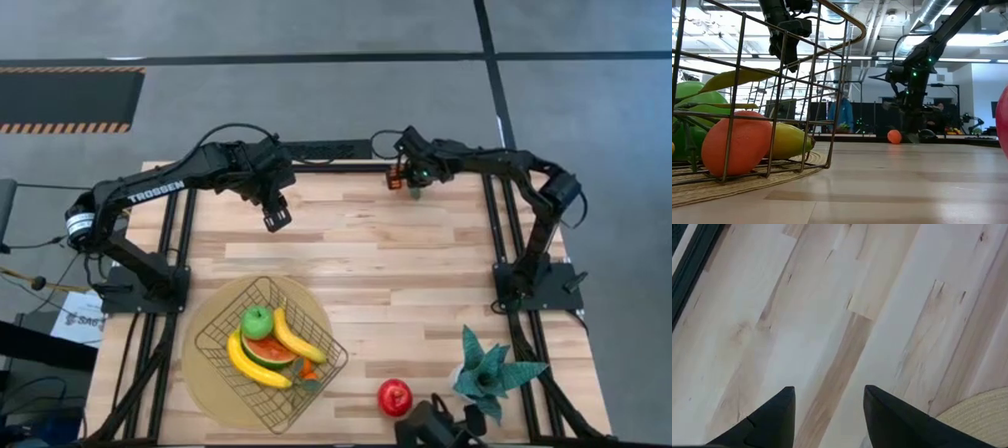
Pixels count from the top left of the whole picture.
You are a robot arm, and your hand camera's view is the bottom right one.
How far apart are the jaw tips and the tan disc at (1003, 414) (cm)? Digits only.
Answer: 28.4
